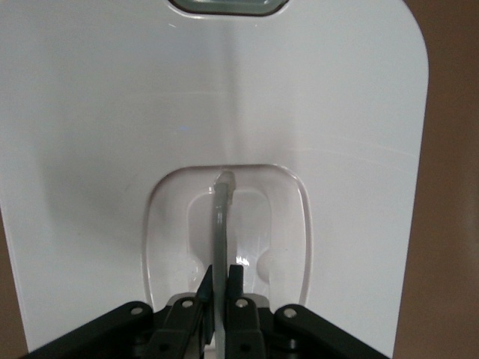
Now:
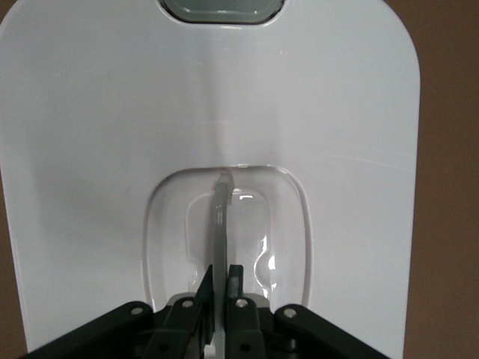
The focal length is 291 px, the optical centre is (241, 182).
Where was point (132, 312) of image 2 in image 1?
on the gripper
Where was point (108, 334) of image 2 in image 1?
on the gripper
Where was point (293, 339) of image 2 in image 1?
on the gripper
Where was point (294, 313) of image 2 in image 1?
on the gripper
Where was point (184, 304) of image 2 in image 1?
on the gripper
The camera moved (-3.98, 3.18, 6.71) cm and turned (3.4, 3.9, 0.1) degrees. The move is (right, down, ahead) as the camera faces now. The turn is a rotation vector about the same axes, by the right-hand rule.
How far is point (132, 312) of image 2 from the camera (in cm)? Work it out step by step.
Match in image 1: it moves with the camera, so can't triangulate
Depth ≈ 11.0 cm
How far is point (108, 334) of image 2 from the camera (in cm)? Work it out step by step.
Match in image 1: it moves with the camera, so can't triangulate
Depth ≈ 9.8 cm
